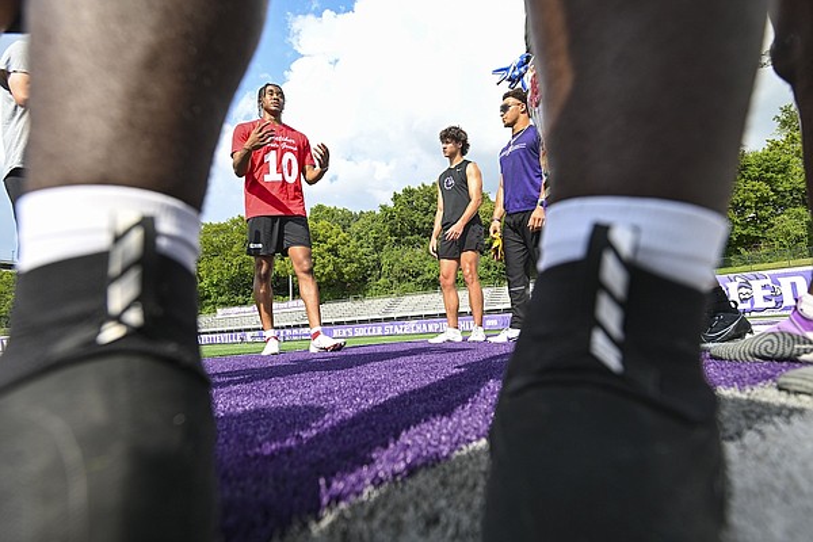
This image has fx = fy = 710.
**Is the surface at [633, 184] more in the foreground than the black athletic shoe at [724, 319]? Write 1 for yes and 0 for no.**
1

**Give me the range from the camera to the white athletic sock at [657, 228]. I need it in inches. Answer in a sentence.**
The camera sees the white athletic sock at [657, 228] at a depth of 13.6 inches.

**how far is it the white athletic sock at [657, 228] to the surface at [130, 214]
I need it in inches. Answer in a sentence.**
Between the white athletic sock at [657, 228] and the surface at [130, 214], the distance is 10.0 inches.

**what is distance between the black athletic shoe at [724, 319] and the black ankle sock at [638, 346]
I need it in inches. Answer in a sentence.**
The Euclidean distance from the black athletic shoe at [724, 319] to the black ankle sock at [638, 346] measures 50.2 inches.

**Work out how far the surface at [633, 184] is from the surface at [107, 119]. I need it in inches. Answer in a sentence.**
As the crow flies, the surface at [633, 184] to the surface at [107, 119] is 10.1 inches.

